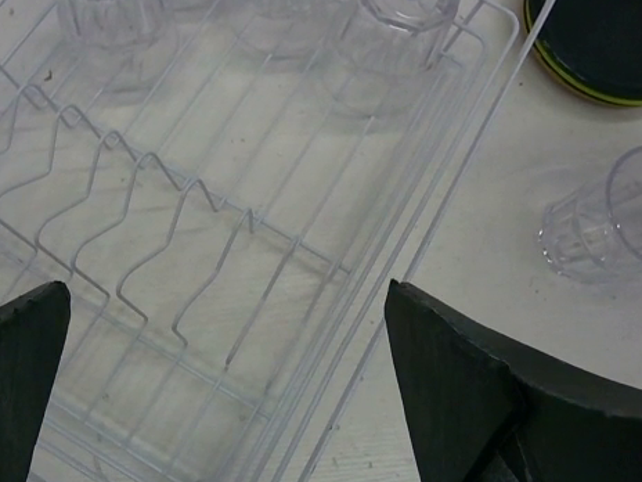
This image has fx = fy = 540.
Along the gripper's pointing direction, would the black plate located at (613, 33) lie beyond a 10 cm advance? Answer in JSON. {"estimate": true}
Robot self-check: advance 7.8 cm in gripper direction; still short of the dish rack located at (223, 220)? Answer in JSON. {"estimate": true}
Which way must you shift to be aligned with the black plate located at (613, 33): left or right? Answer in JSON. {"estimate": "right"}
